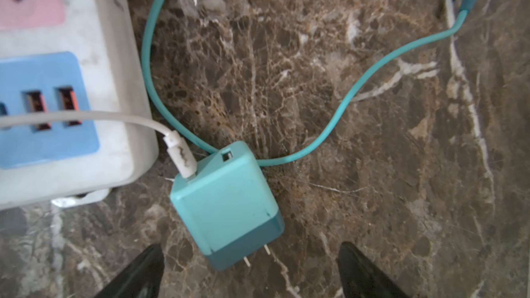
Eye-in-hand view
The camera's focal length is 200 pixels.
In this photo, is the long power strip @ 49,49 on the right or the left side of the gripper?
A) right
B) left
B)
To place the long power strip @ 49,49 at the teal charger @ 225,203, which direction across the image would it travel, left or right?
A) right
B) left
A)
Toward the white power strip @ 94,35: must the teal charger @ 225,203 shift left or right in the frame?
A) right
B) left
B)
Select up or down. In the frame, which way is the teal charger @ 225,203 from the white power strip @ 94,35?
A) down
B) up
A)
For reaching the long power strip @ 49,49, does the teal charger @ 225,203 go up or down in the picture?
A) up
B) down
A)
